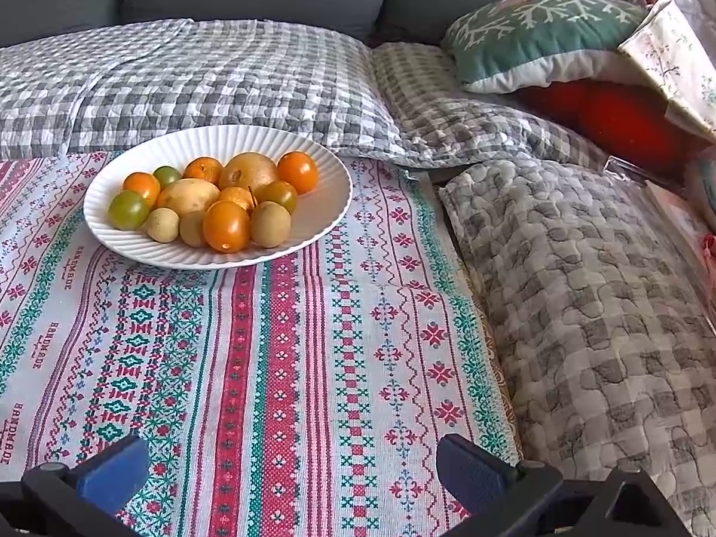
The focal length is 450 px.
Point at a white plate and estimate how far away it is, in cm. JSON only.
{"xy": [320, 208], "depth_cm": 32.5}
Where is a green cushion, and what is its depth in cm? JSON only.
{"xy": [539, 38], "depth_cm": 36.3}
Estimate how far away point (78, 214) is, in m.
0.36
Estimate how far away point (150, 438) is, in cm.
23.1
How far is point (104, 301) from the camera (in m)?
0.29
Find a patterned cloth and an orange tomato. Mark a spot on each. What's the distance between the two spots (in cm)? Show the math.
Patterned cloth: pixel (619, 373), depth ≈ 21.0 cm
Orange tomato: pixel (294, 168), depth ≈ 33.0 cm
Difference in the image plane ≈ 24.5 cm
Depth difference = 33.0 - 21.0 = 12.0 cm
Distance = sqrt(difference in the image plane^2 + depth difference^2) = sqrt(24.5^2 + 12.0^2) = 27.3 cm
